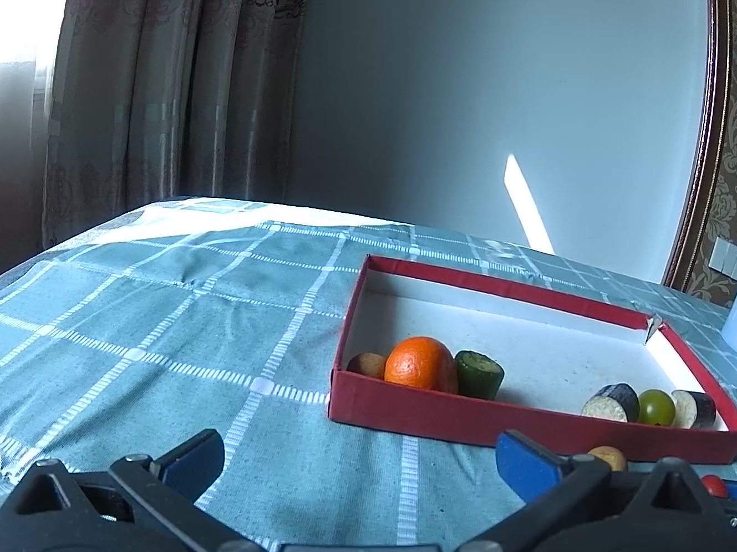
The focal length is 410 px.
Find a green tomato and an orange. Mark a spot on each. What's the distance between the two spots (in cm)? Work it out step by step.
Green tomato: at (657, 408), depth ≈ 22.0 cm
Orange: at (420, 363), depth ≈ 20.4 cm
Offset in the image plane ≈ 17.1 cm
Depth offset = 22.0 − 20.4 = 1.6 cm
Total distance = √(offset in the image plane² + depth offset²) = √(17.1² + 1.6²) = 17.2 cm
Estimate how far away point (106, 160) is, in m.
0.673
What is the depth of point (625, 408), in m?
0.205
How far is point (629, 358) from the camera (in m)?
0.329
